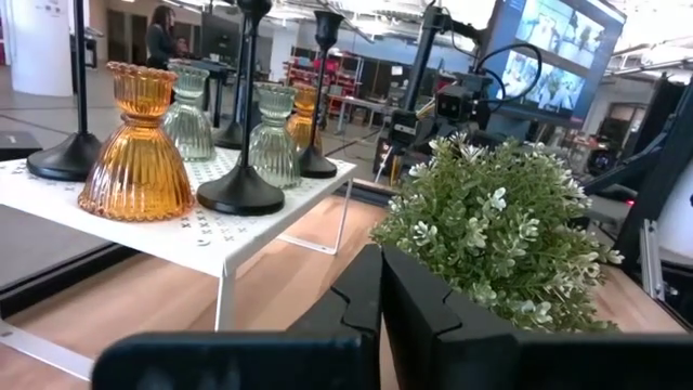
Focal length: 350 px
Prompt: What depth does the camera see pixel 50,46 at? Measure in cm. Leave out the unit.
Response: 361.0

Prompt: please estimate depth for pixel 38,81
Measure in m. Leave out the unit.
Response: 3.668

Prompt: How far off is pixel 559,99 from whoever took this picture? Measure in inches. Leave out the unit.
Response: 42.3

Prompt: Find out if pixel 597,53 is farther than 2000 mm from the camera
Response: no

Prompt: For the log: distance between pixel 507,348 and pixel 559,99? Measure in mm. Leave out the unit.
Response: 1255

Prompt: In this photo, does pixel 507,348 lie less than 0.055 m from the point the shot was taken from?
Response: yes

